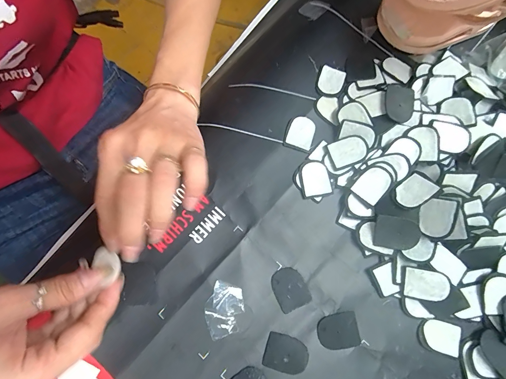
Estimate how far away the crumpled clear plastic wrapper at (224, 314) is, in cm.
25.3
